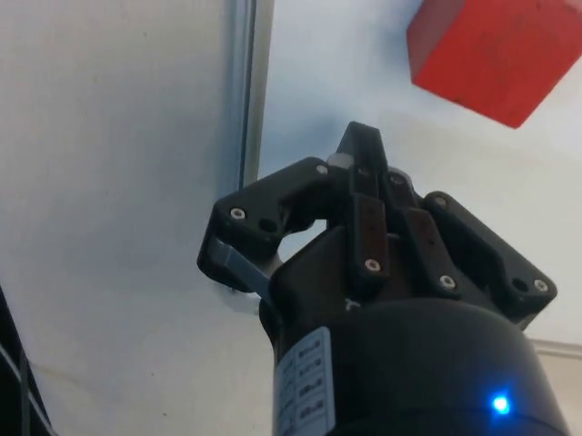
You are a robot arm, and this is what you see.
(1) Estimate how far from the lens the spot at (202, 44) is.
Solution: 26.8 centimetres
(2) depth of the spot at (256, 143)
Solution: 30.0 centimetres
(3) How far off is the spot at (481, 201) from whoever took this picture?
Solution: 32.0 centimetres
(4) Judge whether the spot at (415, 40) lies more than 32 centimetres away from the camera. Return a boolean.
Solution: False
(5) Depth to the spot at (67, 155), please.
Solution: 32.2 centimetres
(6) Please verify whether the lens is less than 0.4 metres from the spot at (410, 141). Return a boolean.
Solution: True
